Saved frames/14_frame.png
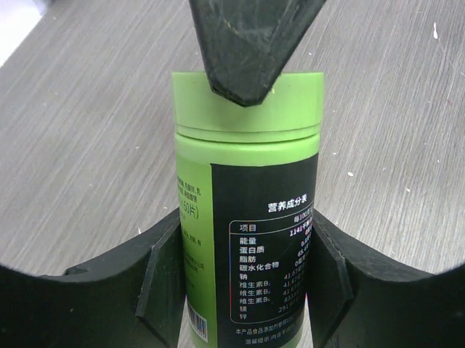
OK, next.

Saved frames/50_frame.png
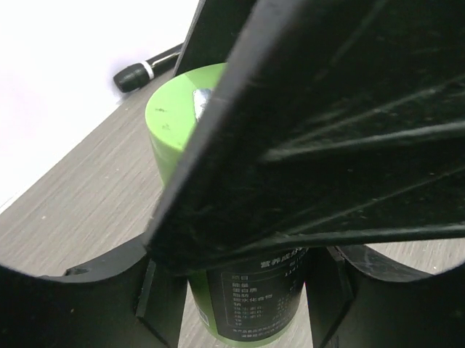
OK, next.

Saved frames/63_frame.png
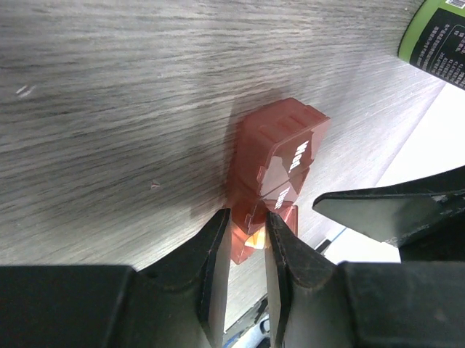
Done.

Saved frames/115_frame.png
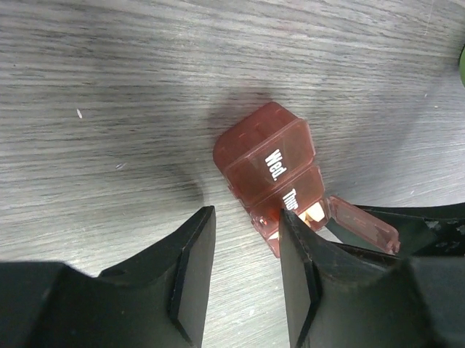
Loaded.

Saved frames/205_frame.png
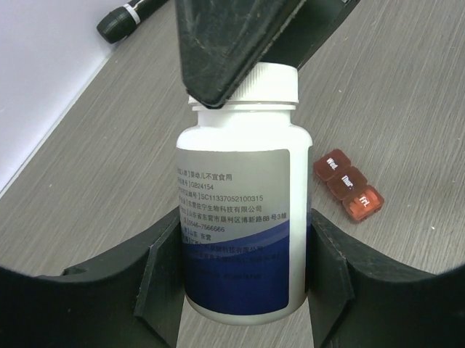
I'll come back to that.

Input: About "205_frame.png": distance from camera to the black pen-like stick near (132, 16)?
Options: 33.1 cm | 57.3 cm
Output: 57.3 cm
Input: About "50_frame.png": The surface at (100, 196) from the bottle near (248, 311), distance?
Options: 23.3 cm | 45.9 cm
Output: 45.9 cm
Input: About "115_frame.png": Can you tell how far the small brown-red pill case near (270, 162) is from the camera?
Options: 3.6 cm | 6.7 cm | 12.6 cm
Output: 12.6 cm
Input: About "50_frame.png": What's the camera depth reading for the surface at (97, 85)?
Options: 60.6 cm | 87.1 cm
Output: 60.6 cm
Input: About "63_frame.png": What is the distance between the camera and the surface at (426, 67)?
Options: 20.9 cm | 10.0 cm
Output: 20.9 cm
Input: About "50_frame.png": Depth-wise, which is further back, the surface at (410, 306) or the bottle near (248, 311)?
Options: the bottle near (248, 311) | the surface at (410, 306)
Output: the bottle near (248, 311)
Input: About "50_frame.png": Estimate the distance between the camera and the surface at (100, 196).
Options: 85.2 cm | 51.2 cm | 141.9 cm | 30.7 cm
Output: 51.2 cm
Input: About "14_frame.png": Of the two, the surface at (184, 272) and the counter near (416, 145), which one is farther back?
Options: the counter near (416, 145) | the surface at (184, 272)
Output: the counter near (416, 145)
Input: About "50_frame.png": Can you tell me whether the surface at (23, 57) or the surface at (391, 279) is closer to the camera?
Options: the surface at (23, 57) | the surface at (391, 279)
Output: the surface at (391, 279)
